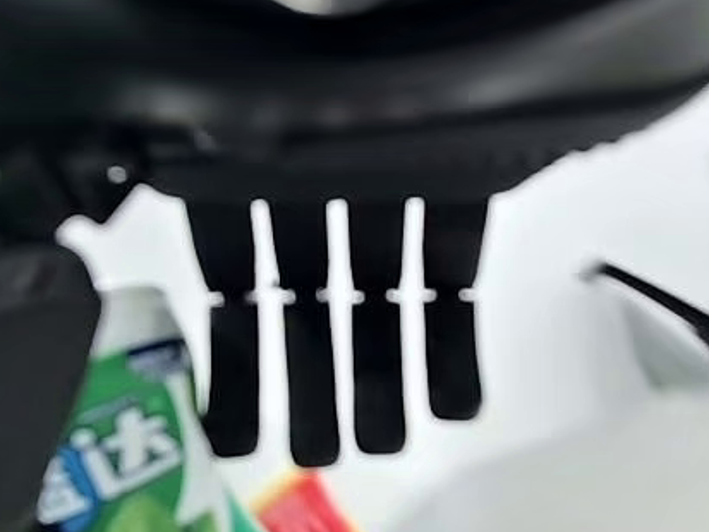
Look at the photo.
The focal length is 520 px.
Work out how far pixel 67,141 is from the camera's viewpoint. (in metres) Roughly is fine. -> About 0.06 metres.
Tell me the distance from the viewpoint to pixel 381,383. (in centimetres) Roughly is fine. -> Approximately 13 centimetres.
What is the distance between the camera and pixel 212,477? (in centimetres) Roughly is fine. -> The depth is 11 centimetres.
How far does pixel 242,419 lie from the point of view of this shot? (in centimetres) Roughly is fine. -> Pixel 242,419 sits about 12 centimetres away.
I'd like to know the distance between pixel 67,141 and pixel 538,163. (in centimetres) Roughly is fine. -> Just about 6 centimetres.
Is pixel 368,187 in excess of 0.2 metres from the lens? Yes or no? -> no
